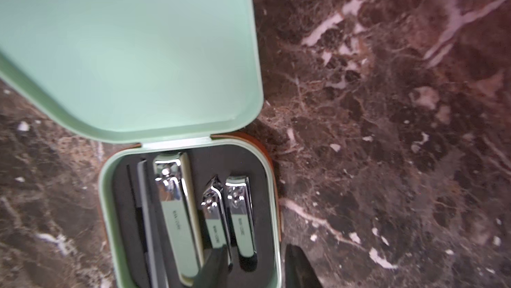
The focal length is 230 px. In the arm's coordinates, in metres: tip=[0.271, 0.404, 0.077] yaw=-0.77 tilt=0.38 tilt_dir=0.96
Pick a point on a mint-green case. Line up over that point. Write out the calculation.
Mint-green case: at (106, 201)
Spot straight below the gripper: (259, 208)
Error right in the image: about -0.096 m
Error up in the image: about 0.003 m
Image right, in the arm's axes = (cos(yaw), sin(yaw)) = (cos(-0.77), sin(-0.77)) = (0.718, -0.696)
Image up, in the arm's axes = (-sin(yaw), cos(yaw)) = (0.696, 0.718)
Move = error right * image right + error up * image up = -0.096 * (0.718, -0.696) + 0.003 * (0.696, 0.718) = (-0.067, 0.069) m
Target = tip + move = (0.271, 0.404) + (-0.067, 0.069) = (0.204, 0.473) m
Length of the move = sqrt((-0.067)^2 + 0.069^2) = 0.096 m
Lined up before moving (within 0.02 m)? 0.096 >= 0.02, so no
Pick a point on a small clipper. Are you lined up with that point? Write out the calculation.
Small clipper: at (240, 216)
Spot straight below the gripper: (259, 208)
Error right in the image: about -0.012 m
Error up in the image: about -0.003 m
Image right, in the arm's axes = (cos(yaw), sin(yaw)) = (cos(-0.77), sin(-0.77)) = (0.718, -0.696)
Image up, in the arm's axes = (-sin(yaw), cos(yaw)) = (0.696, 0.718)
Move = error right * image right + error up * image up = -0.012 * (0.718, -0.696) + (-0.003) * (0.696, 0.718) = (-0.011, 0.006) m
Target = tip + move = (0.271, 0.404) + (-0.011, 0.006) = (0.260, 0.410) m
Length of the move = sqrt((-0.011)^2 + 0.006^2) = 0.013 m
Lined up (within 0.02 m)? 0.013 < 0.02, so yes
